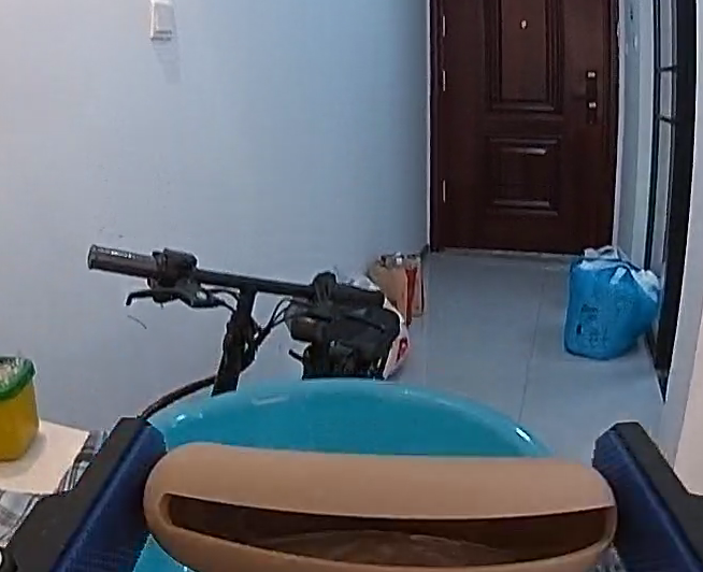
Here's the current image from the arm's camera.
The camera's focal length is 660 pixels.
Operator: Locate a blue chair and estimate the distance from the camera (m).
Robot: I can't find the blue chair in this picture.
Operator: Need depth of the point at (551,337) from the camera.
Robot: 2.91 meters
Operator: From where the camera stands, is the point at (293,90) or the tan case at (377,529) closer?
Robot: The tan case at (377,529)
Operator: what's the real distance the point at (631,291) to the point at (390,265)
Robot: 1.11 meters
